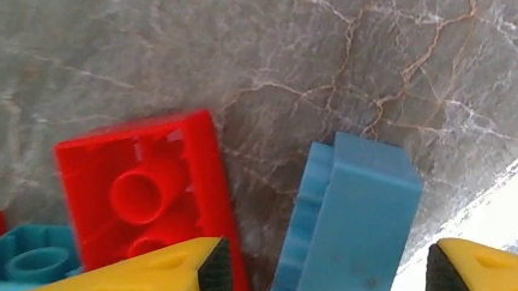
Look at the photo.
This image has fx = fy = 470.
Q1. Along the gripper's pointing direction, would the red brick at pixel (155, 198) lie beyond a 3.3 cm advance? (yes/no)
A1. no

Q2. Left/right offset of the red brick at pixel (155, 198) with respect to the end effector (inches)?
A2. left by 1.6 in

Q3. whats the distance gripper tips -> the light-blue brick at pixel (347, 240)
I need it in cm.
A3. 0.6 cm

